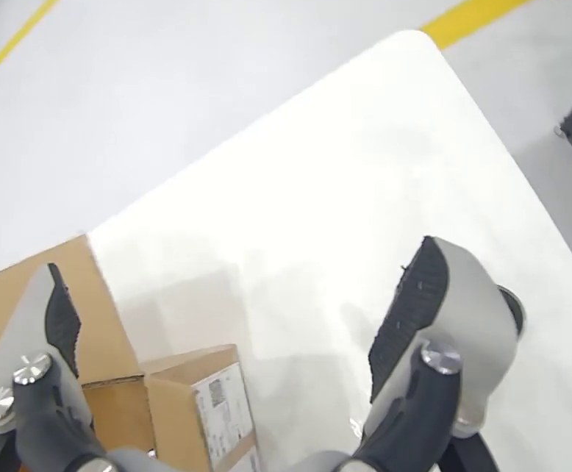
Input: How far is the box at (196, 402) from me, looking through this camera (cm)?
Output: approx. 26.4 cm
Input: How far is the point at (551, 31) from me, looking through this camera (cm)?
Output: approx. 92.3 cm
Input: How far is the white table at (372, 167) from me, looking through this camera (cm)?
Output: approx. 39.0 cm
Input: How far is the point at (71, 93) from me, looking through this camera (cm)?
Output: approx. 152.2 cm
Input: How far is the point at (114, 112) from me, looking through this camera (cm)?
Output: approx. 140.3 cm
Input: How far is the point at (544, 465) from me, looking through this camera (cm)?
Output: approx. 30.0 cm
